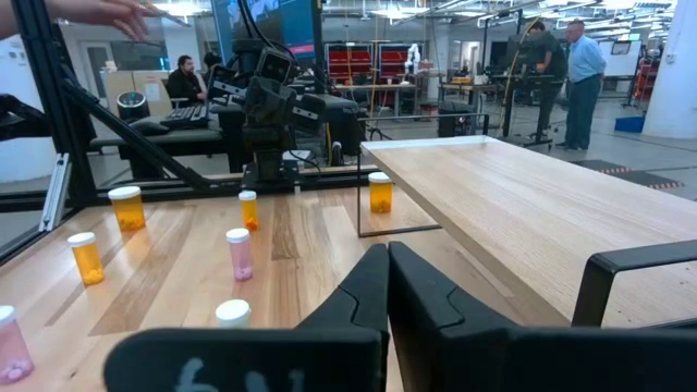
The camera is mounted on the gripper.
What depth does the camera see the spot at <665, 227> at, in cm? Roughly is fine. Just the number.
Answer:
23
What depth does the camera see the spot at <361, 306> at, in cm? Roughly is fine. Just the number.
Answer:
7
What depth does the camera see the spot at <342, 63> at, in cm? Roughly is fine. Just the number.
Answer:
367
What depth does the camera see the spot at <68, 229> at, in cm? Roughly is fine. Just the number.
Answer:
60
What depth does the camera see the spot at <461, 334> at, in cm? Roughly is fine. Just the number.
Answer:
5
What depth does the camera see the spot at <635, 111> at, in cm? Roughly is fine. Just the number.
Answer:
453
